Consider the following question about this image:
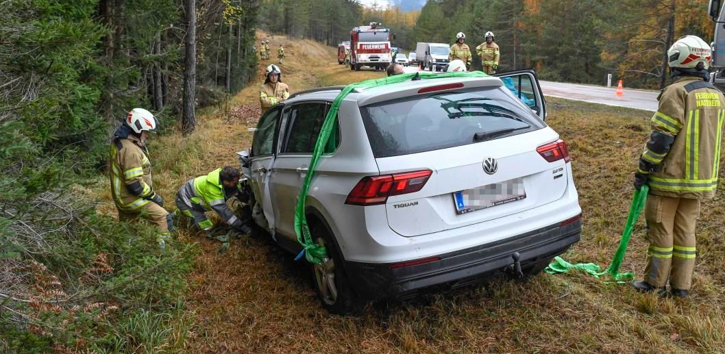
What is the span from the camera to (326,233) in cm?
388

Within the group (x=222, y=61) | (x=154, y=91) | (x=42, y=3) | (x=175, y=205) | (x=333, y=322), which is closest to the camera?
(x=333, y=322)

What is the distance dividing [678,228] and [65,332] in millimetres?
4344

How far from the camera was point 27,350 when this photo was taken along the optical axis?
278 cm

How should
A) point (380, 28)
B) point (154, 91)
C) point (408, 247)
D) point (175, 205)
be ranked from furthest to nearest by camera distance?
point (380, 28) > point (154, 91) > point (175, 205) > point (408, 247)

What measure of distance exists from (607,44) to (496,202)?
122ft

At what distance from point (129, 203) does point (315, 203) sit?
2468 mm

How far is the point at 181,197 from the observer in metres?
6.35

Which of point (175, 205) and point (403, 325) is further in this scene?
point (175, 205)

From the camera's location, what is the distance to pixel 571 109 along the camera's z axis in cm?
1192

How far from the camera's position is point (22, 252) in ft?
11.2

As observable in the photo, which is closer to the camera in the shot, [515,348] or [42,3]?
[515,348]

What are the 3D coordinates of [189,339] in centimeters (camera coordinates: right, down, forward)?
(-121, 114, 380)

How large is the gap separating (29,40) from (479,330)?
12.9ft

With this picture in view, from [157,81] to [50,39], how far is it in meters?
11.7

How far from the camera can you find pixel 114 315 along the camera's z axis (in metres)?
3.63

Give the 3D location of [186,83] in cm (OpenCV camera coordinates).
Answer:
(-479, -255, 1465)

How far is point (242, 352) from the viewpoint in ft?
12.2

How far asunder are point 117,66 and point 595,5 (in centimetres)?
4063

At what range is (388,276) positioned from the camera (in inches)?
133

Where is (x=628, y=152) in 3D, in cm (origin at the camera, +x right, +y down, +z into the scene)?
(376, -35, 779)

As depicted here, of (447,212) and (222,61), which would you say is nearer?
(447,212)

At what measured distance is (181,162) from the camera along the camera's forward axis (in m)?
10.0
